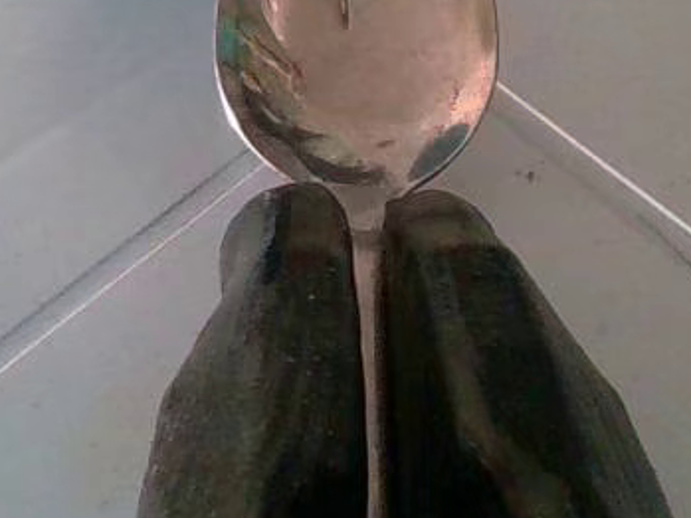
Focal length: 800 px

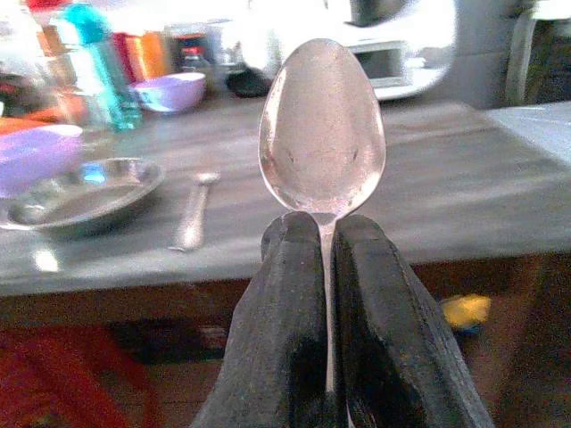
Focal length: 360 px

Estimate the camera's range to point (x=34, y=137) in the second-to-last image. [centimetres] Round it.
That's 14 centimetres.
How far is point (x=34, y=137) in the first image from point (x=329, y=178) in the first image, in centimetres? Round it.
Roughly 6 centimetres.
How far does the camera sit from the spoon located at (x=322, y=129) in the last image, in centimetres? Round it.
It's about 12 centimetres away.
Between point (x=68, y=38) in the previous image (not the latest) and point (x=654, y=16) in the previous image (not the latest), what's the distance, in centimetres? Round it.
Best guess: 11 centimetres.
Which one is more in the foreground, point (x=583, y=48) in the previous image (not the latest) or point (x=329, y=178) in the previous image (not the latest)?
I'd say point (x=329, y=178) in the previous image (not the latest).
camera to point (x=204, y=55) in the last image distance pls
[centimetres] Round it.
It's roughly 79 centimetres from the lens.
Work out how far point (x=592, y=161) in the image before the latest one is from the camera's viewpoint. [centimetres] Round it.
Roughly 12 centimetres.
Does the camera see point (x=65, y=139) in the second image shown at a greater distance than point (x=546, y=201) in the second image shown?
Yes.
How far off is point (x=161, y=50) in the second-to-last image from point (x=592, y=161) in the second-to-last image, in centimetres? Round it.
I'd say 8 centimetres.
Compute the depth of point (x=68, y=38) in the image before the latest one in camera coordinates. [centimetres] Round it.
Depth: 16 centimetres.
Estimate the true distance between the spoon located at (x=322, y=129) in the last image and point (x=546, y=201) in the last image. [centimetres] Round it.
Roughly 27 centimetres.
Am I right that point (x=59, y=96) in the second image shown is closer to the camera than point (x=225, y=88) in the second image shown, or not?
Yes.
